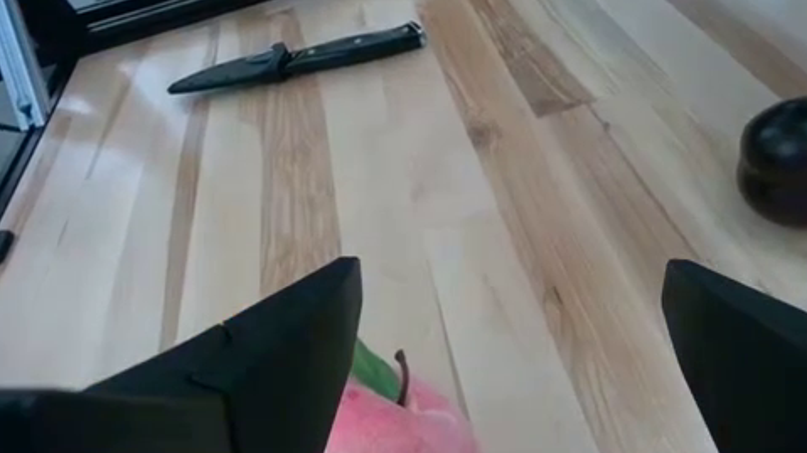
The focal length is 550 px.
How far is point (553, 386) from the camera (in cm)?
22.3
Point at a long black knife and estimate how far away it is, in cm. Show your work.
Pixel: (272, 66)
Endpoints: (168, 88), (421, 30)
Apparent size = √((421 − 168)² + (88 − 30)²) = 260 px
True size ≈ 20.2 cm
Distance = focal length × true size ÷ apparent size = 550 × 20.2 ÷ 260 = 42.7 cm
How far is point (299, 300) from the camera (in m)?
0.08
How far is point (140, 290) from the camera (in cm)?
30.0
